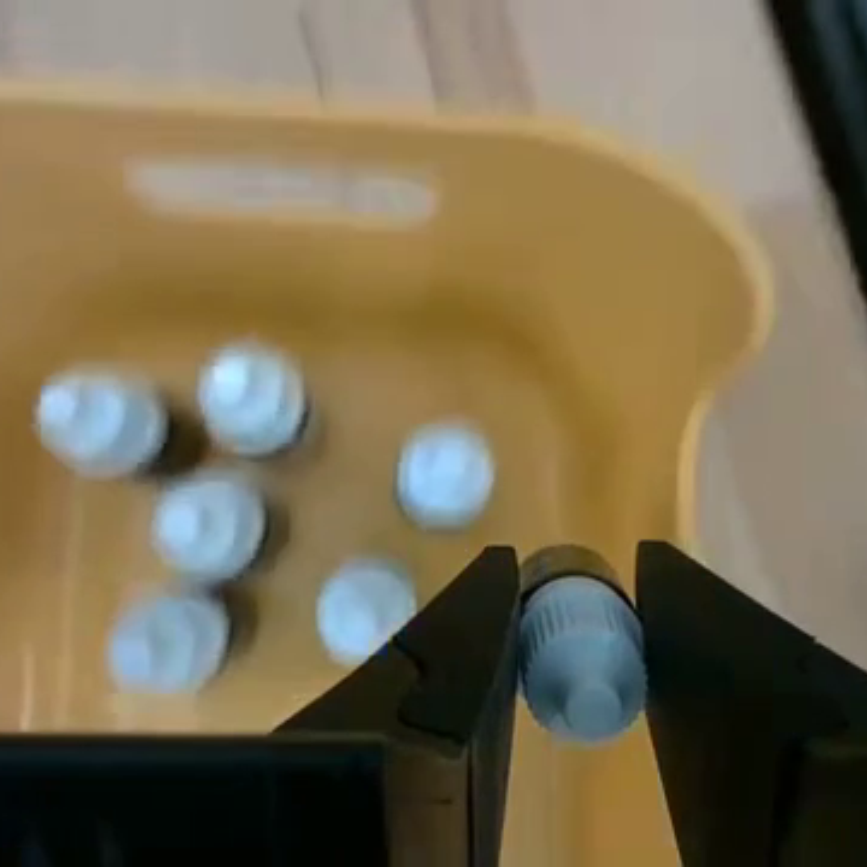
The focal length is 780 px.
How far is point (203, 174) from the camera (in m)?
0.118
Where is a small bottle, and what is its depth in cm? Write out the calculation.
Position in the image: (446, 458)
Edge pixels: (444, 422), (444, 528)
Size in the image = 528 - 422 = 106 px
Physical size ≈ 2.0 cm
Depth = focal length × physical size / size in the image = 780 × 2.0 / 106 = 14.7 cm
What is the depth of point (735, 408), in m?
0.196
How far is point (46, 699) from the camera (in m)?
0.166
